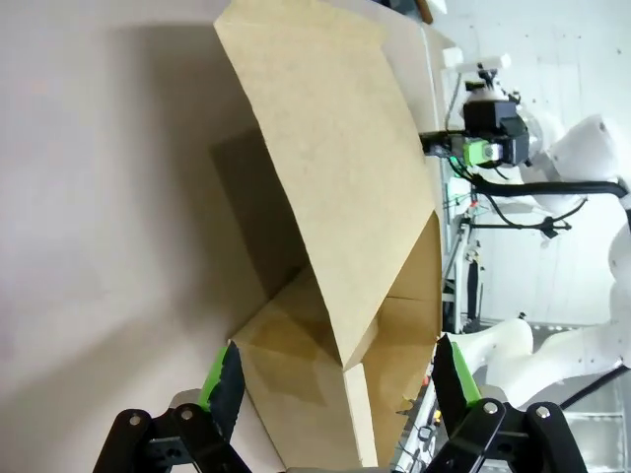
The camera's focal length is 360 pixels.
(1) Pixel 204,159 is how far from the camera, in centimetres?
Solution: roughly 20.4 centimetres
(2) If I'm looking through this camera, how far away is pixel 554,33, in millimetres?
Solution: roughly 2045 millimetres
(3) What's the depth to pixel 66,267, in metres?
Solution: roughly 0.133 metres
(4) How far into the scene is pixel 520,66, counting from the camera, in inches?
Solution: roughly 92.5 inches
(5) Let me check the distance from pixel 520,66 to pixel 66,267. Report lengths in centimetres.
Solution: roughly 319.6 centimetres
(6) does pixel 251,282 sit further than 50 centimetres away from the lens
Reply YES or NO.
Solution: NO
